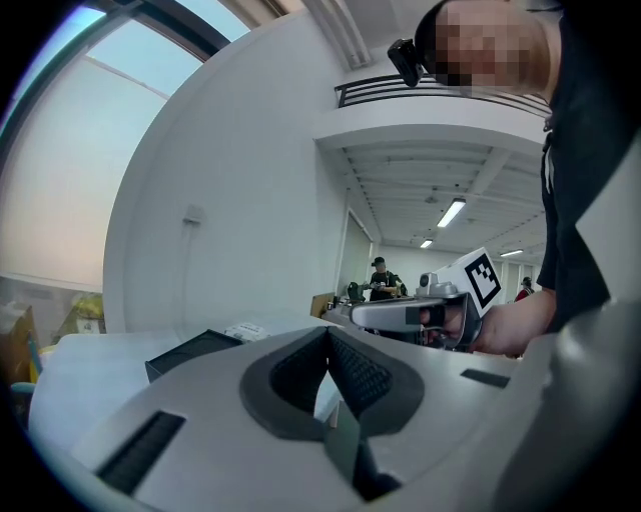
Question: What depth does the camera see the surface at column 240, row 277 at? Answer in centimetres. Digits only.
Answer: 89.5

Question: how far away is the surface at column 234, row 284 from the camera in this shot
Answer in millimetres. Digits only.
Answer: 859

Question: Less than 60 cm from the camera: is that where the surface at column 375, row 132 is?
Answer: no

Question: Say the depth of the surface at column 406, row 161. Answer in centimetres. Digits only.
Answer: 170.8

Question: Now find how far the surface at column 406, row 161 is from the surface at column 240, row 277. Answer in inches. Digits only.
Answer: 91.8

